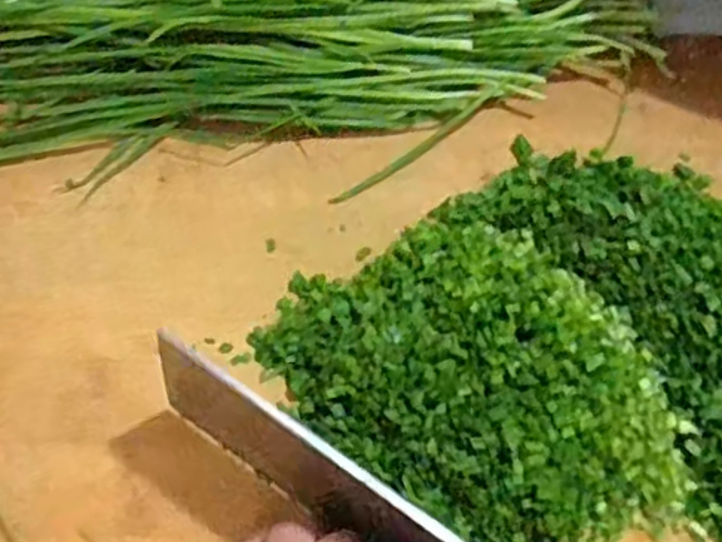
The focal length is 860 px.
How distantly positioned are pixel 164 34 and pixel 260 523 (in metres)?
0.275

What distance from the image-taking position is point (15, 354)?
43.3 cm

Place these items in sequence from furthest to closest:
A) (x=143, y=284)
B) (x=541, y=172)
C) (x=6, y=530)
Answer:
(x=541, y=172), (x=143, y=284), (x=6, y=530)

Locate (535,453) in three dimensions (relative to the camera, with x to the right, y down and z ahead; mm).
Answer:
(81, 85, 414)

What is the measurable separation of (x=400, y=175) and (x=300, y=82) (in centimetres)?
7.9

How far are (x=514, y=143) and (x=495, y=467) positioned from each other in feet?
0.630

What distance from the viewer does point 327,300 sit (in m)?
0.453

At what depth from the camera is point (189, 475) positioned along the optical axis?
0.419 m

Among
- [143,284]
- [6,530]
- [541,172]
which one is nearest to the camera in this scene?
[6,530]

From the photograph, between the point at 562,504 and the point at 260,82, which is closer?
the point at 562,504

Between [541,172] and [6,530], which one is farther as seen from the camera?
[541,172]

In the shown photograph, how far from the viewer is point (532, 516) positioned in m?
0.411

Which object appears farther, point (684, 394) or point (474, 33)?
point (474, 33)

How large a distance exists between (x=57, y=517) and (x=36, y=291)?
0.117m

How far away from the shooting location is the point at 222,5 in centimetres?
48.6

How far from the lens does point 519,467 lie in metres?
0.406

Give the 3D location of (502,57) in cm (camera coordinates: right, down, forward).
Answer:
(8.3, -12.6, 50.6)

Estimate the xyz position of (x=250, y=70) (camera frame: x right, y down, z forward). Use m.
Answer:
(-0.064, -0.116, 0.487)

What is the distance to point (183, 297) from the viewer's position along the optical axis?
45.2 centimetres

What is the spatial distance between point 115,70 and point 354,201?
15.7cm

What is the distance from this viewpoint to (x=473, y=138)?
504mm

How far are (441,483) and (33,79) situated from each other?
31.4cm

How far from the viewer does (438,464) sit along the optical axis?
0.408 metres
